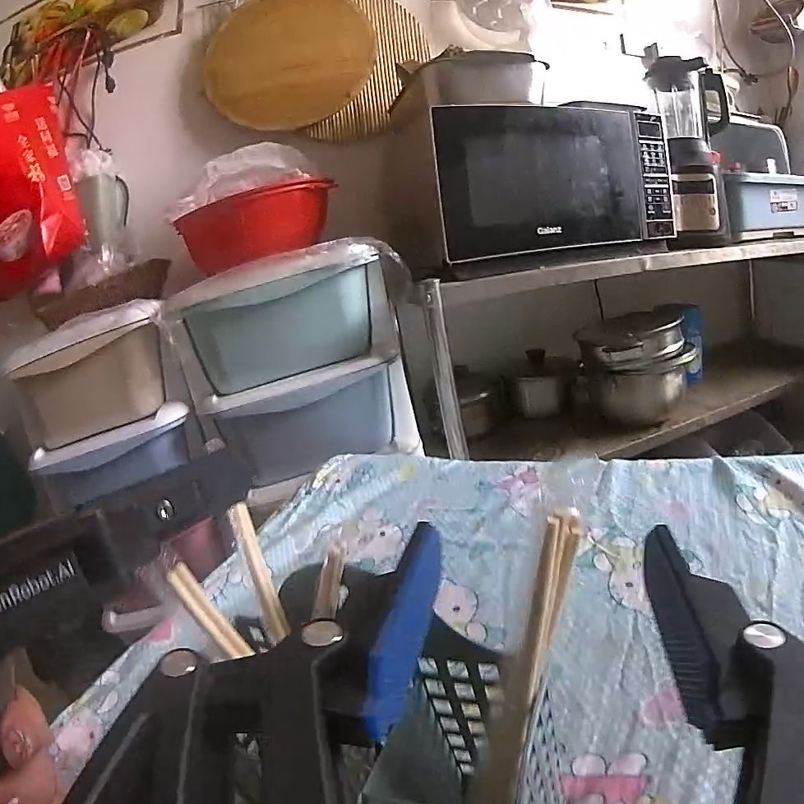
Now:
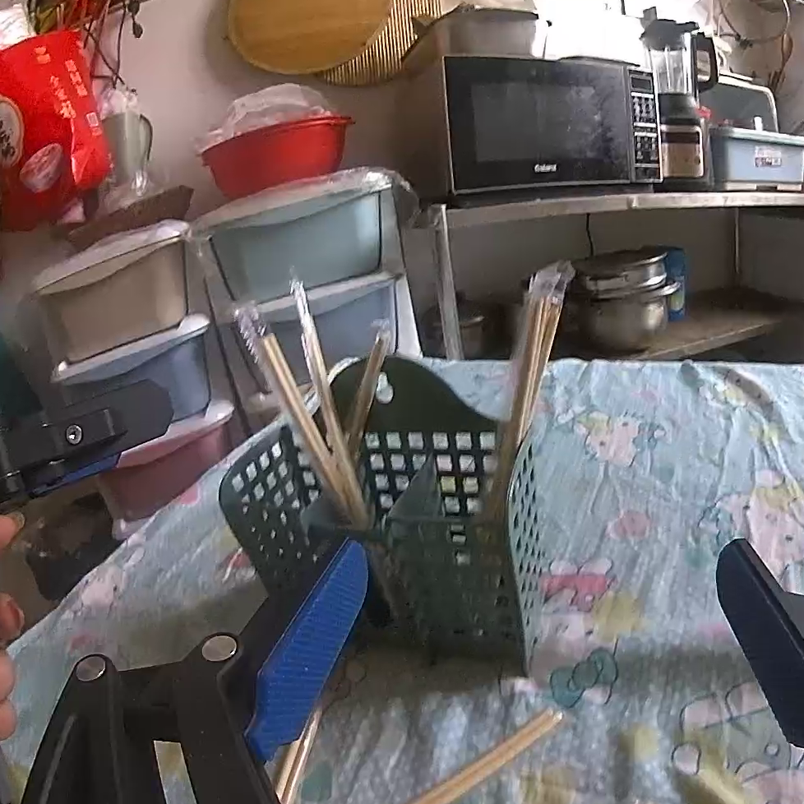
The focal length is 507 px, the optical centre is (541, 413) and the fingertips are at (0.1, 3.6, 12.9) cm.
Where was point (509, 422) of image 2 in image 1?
[518, 657]
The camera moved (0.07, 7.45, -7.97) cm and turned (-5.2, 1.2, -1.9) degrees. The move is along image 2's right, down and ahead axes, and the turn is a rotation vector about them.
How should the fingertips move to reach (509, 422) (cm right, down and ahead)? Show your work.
In image 1: (518, 657)
Lens distortion: too large to triangulate
Estimated depth ≈ 25.8 cm
Right of the camera = (x - centre x) · depth / focal length = (509 - 541) · 25.8 / 507 = -1.6 cm
Down from the camera = (y - centre y) · depth / focal length = (422 - 413) · 25.8 / 507 = 0.5 cm
From the fingertips = (right, down, depth) - fingertips = (-1.6, 0.5, 25.8) - (0.1, 3.6, 12.9) = (-1.7, -3.1, 12.9) cm
Between the fingers? no
